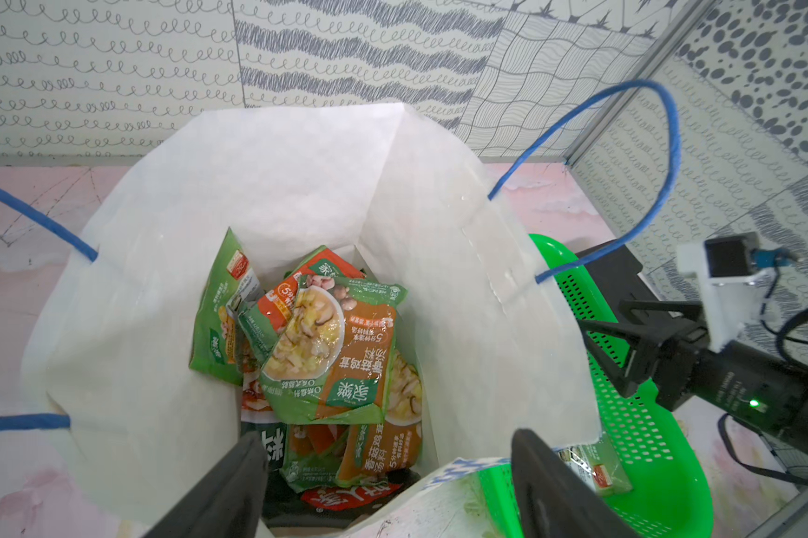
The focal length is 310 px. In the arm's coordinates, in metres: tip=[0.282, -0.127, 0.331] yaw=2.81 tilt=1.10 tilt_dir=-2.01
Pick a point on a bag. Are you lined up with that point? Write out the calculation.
Bag: pixel (287, 169)
Spot straight below the gripper: (331, 489)
Gap right in the picture ≈ -0.071 m
Gap up in the picture ≈ 0.209 m
Picture right, in the arm's axes = (cos(yaw), sin(yaw)) = (cos(2.81), sin(2.81)) = (-0.946, 0.326)
Picture up, in the arm's axes = (-sin(yaw), cos(yaw)) = (-0.326, -0.946)
Move = gap right * picture right + gap up * picture up = -0.071 * (-0.946, 0.326) + 0.209 * (-0.326, -0.946) = (-0.001, -0.221) m
Goal = tip + move = (0.282, -0.127) + (-0.001, -0.221) = (0.281, -0.348) m
Length of the move = sqrt((-0.001)^2 + (-0.221)^2) = 0.221 m
Lined up (within 0.02 m)? 0.221 >= 0.02, so no
